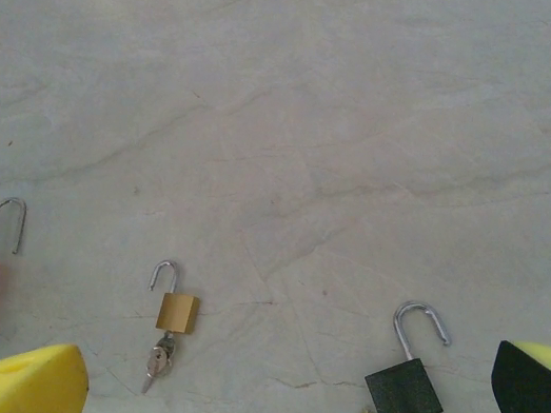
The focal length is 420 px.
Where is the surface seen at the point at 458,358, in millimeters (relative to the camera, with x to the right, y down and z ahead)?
(99, 83, 221)

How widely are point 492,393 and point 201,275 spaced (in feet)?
0.619

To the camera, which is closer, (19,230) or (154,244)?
(154,244)

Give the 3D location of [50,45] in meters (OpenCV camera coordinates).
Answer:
(-0.257, -0.183, 0.473)

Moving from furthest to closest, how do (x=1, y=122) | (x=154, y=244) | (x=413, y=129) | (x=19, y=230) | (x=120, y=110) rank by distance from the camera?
(x=1, y=122) > (x=120, y=110) > (x=19, y=230) > (x=154, y=244) > (x=413, y=129)

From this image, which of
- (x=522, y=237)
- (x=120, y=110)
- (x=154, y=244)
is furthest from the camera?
(x=120, y=110)

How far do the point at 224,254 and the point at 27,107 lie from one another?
29.9cm

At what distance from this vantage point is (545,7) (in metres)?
0.299

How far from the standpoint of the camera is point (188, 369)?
26.4 cm

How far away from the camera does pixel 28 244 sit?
1.152 ft

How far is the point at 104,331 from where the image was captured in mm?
294

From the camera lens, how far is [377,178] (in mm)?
281

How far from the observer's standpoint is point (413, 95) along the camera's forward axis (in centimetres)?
30.1

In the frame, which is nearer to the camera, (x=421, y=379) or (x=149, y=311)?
(x=421, y=379)

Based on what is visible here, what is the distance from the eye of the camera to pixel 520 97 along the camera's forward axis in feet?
0.902

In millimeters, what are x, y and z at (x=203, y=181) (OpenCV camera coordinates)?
(-56, -19, 324)

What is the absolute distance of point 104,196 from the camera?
349 mm

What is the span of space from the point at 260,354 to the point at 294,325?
0.027m

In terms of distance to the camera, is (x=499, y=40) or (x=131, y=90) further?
(x=131, y=90)

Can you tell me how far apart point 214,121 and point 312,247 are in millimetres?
144

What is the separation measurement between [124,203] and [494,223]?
0.891ft

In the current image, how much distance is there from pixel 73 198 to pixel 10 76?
22.0 cm

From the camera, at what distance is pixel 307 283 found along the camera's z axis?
10.41 inches
